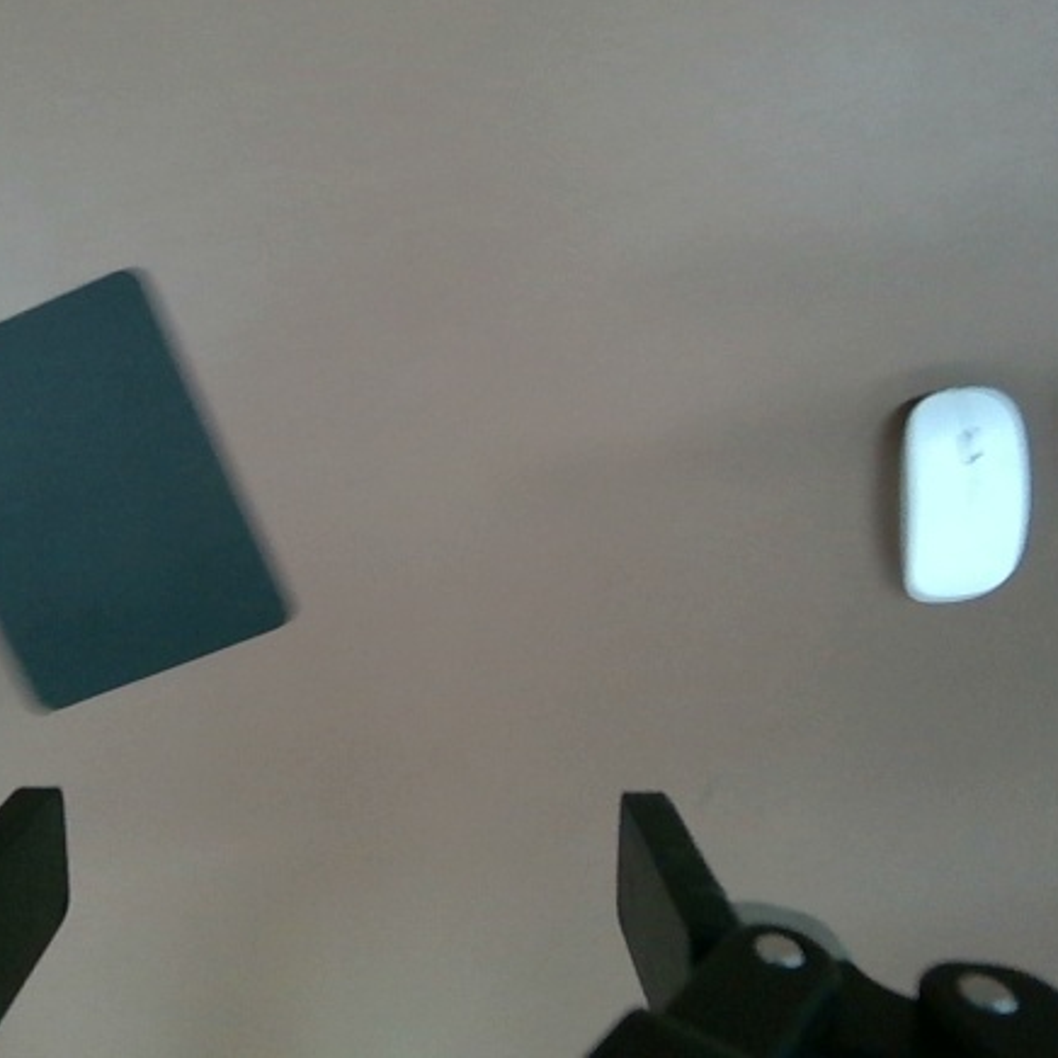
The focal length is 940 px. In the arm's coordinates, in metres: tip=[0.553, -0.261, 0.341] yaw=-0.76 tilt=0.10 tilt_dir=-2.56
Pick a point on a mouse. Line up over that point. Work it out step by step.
Mouse: pixel (967, 496)
Going straight down, the gripper lands at: (396, 480)
Error right in the picture ~ 0.292 m
Error up in the picture ~ -0.010 m
Picture right, in the arm's axes = (cos(yaw), sin(yaw)) = (cos(-0.76), sin(-0.76)) = (0.725, -0.689)
Picture up, in the arm's axes = (-sin(yaw), cos(yaw)) = (0.689, 0.725)
Move = error right * picture right + error up * picture up = 0.292 * (0.725, -0.689) + (-0.010) * (0.689, 0.725) = (0.205, -0.208) m
Target = tip + move = (0.553, -0.261) + (0.205, -0.208) = (0.758, -0.469) m
Distance to move = sqrt(0.205**2 + (-0.208)**2) = 0.292 m
Lined up before moving (within 0.02 m)? 0.292 >= 0.02, so no
